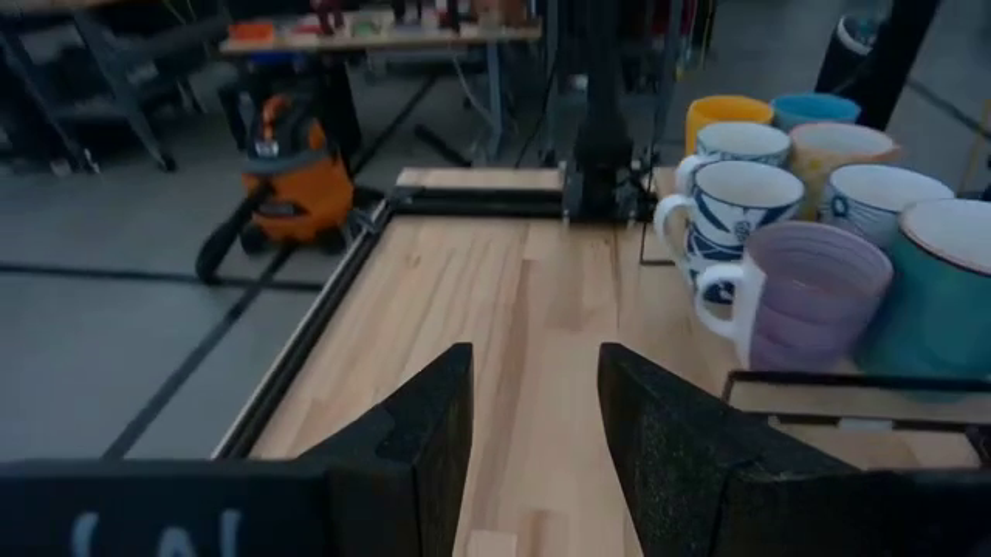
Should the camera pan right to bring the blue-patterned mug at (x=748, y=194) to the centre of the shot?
Yes
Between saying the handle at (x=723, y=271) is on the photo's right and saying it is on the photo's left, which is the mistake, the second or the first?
The second
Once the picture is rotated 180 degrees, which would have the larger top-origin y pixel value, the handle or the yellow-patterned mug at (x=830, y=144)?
The yellow-patterned mug
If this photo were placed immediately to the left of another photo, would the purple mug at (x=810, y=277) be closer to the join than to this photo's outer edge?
Yes
